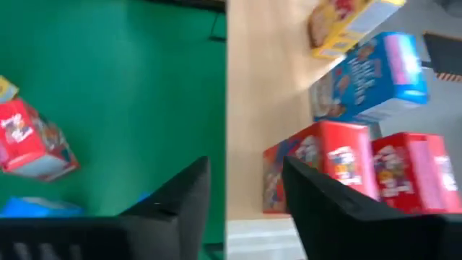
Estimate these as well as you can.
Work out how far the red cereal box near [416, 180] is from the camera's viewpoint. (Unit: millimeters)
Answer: 189 millimeters.
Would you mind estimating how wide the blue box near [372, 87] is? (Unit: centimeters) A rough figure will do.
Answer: 8 centimeters.
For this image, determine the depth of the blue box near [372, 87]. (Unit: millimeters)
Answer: 235 millimeters.
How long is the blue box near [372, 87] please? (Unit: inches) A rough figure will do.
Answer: 5 inches.
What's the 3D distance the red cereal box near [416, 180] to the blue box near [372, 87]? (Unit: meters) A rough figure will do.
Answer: 0.10 meters.
